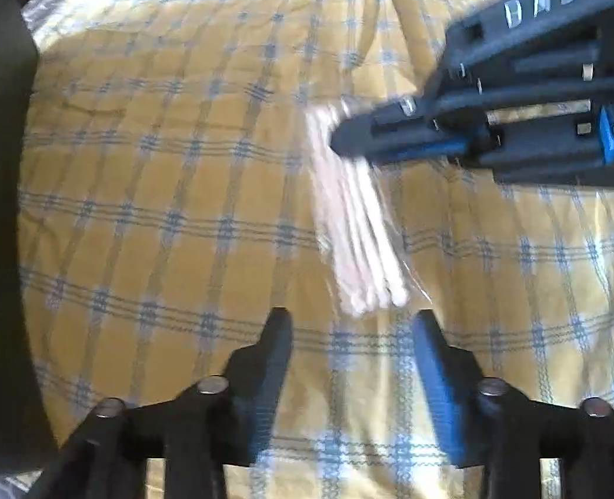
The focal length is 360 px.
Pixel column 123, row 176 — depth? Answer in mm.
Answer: Looks like 187 millimetres.
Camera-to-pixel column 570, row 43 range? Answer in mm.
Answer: 63 millimetres.
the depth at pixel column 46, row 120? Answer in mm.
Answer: It's roughly 204 millimetres from the lens.
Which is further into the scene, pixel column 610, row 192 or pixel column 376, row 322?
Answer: Pixel column 610, row 192 is farther.
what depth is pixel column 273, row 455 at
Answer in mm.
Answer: It's 137 millimetres away.
